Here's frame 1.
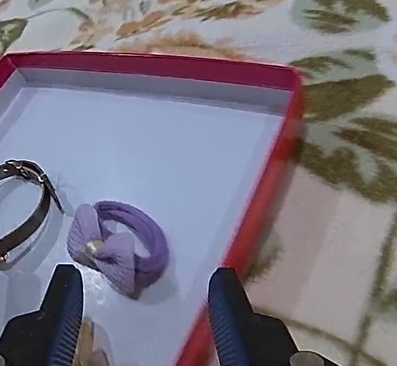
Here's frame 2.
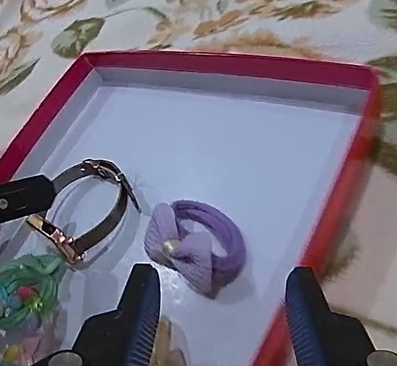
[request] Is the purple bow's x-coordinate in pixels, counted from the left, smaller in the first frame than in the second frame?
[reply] yes
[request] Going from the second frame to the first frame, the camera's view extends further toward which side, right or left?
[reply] right
